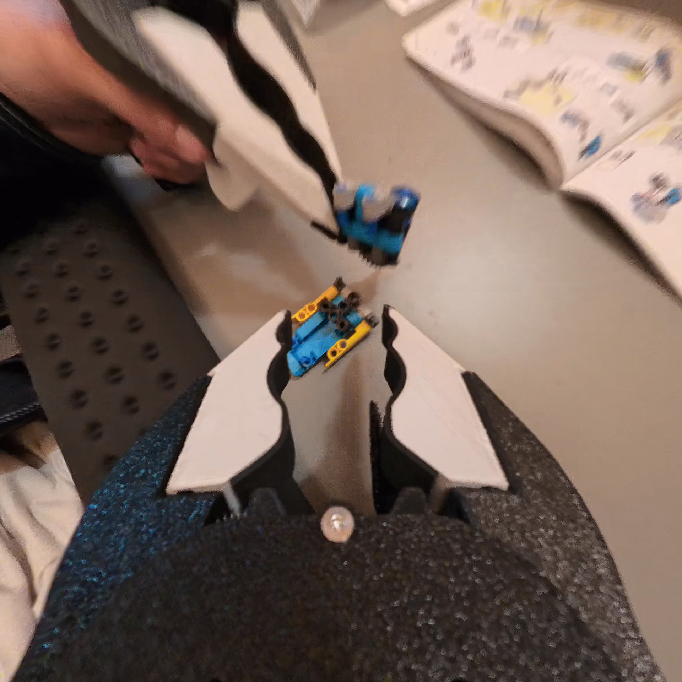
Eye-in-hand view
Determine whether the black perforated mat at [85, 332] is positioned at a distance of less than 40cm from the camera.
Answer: Yes.
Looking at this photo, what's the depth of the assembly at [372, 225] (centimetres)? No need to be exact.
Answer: 13cm.
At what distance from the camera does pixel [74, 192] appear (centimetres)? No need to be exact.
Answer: 21cm.
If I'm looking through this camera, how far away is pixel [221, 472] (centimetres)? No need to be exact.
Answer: 6cm.
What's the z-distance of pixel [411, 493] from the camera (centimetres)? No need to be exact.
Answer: 6cm.
